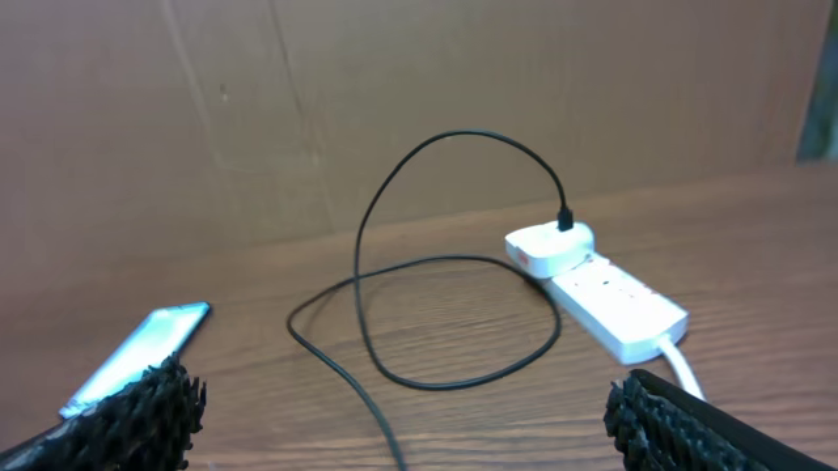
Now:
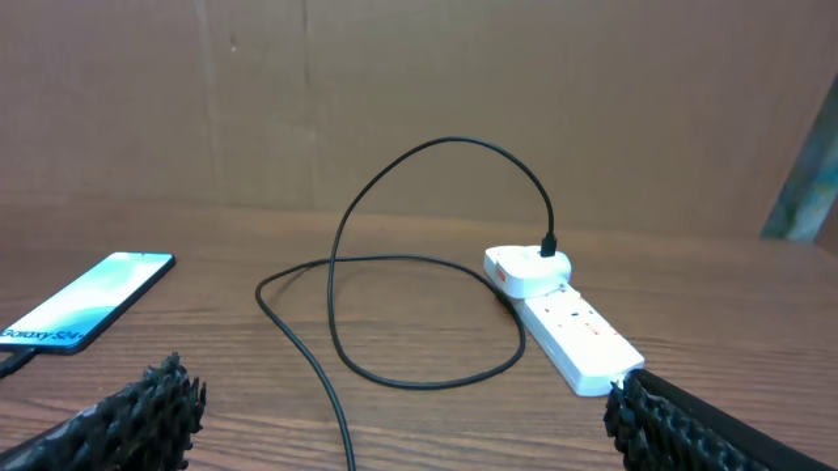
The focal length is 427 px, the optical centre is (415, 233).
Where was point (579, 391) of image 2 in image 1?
[622, 361]
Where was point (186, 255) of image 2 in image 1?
[221, 301]
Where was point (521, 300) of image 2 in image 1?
[549, 279]
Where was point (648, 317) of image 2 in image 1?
[686, 270]
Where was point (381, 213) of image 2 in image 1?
[398, 222]
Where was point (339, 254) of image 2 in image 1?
[363, 270]
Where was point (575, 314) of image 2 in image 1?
[606, 282]
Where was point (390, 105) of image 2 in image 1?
[384, 115]
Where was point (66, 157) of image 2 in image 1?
[98, 232]
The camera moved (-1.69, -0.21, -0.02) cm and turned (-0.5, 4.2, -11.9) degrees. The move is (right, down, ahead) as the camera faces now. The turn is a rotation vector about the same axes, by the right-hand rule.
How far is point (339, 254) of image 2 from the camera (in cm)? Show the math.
Same point in image 1: (363, 270)
Lens distortion: small
Corrected for the turn = (363, 270) rotated by (0.5, -4.2, 11.9) degrees = (325, 252)
Shift in x = 325 - 339 = -14 px
Pixels from centre = 325 - 415 = -90 px
Depth = (focal length × move right - pixels from centre × move ahead) / shift = (427 × (-1.69) - (-90) × (-0.02)) / (-14) = (-721.63 - 1.8) / (-14) = -723.43 / (-14) = 51.7 cm
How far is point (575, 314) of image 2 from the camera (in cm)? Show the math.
Same point in image 1: (606, 282)
Lens distortion: small
Corrected for the turn = (606, 282) rotated by (0.5, -4.2, 11.9) degrees = (556, 311)
Shift in x = 556 - 575 = -19 px
Pixels from centre = 556 - 415 = 141 px
Depth = (focal length × move right - pixels from centre × move ahead) / shift = (427 × (-1.69) - 141 × (-0.02)) / (-19) = (-721.63 - (-2.82)) / (-19) = -718.81 / (-19) = 37.8 cm
